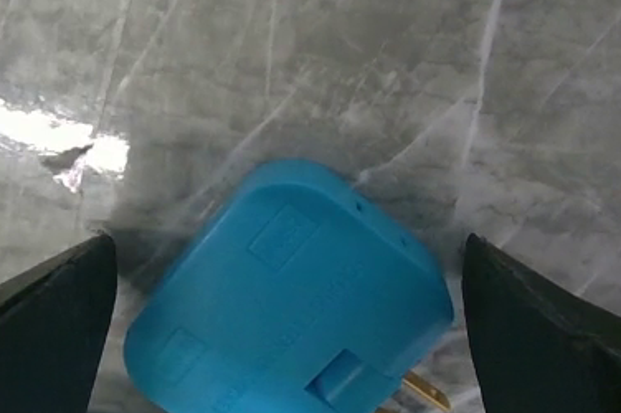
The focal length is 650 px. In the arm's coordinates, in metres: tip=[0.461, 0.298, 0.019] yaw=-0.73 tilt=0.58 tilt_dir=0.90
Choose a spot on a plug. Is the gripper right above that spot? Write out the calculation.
Plug: pixel (298, 313)
Going straight down, the gripper lands at: (284, 253)
Error right in the picture ≈ 0.004 m
Error up in the picture ≈ -0.007 m
Picture right, in the arm's axes = (cos(yaw), sin(yaw)) = (cos(-0.73), sin(-0.73)) = (0.745, -0.667)
Picture up, in the arm's axes = (-sin(yaw), cos(yaw)) = (0.667, 0.745)
Move = error right * picture right + error up * picture up = 0.004 * (0.745, -0.667) + (-0.007) * (0.667, 0.745) = (-0.002, -0.008) m
New position = tip + move = (0.461, 0.298) + (-0.002, -0.008) = (0.459, 0.290) m
Distance to move = sqrt((-0.002)^2 + (-0.008)^2) = 0.008 m
Lined up (within 0.02 m)? 0.008 < 0.02, so yes
